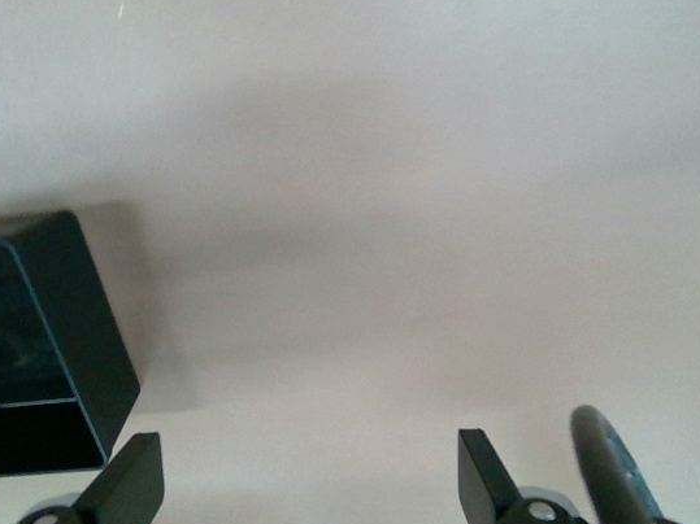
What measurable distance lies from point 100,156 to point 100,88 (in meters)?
0.06

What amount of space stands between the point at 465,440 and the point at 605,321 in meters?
0.41

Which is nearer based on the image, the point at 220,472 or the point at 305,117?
the point at 305,117

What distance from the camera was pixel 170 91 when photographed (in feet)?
1.40

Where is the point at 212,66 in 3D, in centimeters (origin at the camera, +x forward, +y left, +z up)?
(41.8, 11.6, 16.5)

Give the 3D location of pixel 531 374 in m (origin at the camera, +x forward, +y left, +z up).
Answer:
(0.525, -0.189, -0.117)

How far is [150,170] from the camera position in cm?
45.9

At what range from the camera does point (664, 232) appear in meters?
0.45

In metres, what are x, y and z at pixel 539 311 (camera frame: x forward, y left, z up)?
(0.494, -0.185, -0.049)

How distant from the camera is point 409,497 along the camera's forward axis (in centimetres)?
60.8

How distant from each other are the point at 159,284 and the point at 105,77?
201 millimetres

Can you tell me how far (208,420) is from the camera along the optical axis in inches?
22.77

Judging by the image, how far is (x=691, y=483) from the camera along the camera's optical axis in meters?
0.57

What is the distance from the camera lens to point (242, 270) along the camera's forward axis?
0.50m

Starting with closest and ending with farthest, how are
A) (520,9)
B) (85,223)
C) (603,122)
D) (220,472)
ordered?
(520,9) < (603,122) < (85,223) < (220,472)

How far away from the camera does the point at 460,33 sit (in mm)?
396

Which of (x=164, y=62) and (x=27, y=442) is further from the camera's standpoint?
(x=27, y=442)

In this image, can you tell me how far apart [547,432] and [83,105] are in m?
0.57

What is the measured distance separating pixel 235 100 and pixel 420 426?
39.1 centimetres

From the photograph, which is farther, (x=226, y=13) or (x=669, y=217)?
(x=669, y=217)

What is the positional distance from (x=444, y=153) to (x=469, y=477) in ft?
1.11

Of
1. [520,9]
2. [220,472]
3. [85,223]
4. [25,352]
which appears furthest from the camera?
[220,472]

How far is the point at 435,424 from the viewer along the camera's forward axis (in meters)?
0.56
